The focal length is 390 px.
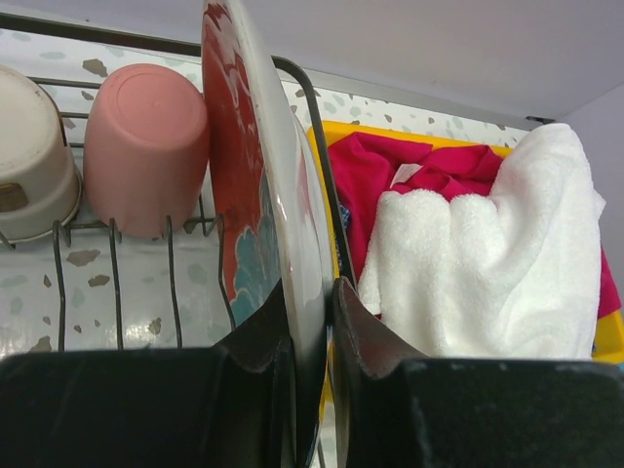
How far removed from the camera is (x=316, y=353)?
101 mm

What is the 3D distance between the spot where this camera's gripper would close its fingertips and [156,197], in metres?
0.132

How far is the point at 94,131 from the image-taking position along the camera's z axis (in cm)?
18.8

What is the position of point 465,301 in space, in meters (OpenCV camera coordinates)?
(0.110, 0.047, 0.290)

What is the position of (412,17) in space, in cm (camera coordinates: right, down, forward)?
(9.3, -22.3, 38.0)

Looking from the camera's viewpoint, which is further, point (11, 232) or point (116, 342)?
point (116, 342)

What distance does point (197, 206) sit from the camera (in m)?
0.324

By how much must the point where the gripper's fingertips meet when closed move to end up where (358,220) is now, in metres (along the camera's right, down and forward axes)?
(0.032, -0.033, 0.160)

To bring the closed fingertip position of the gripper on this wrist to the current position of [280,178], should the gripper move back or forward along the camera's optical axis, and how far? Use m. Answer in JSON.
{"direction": "back", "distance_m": 0.059}

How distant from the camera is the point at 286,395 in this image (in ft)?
0.252

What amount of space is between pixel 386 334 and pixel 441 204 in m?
0.222

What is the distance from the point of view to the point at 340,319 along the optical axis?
10.0 cm

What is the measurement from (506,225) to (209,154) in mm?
235

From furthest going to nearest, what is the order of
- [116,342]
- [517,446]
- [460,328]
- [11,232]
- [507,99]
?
[507,99] > [460,328] > [116,342] > [11,232] > [517,446]

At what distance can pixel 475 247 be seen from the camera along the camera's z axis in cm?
28.3

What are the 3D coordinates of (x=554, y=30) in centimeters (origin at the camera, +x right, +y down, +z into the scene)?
(26.0, -23.2, 42.1)

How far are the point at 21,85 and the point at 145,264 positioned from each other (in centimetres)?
14.3

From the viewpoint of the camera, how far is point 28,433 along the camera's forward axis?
1.17 inches

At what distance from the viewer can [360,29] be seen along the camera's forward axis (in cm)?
38.9

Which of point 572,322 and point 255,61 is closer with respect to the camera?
point 255,61

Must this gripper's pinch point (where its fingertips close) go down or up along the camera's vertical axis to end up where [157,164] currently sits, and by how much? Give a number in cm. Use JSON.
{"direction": "up", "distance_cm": 5.8}

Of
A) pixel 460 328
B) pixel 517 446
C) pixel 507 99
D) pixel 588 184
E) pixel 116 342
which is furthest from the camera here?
pixel 507 99

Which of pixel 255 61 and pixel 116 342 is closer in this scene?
pixel 255 61

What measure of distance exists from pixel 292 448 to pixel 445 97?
0.531 metres

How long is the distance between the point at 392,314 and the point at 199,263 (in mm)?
160

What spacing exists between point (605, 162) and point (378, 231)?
47.8 cm

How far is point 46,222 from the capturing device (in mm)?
238
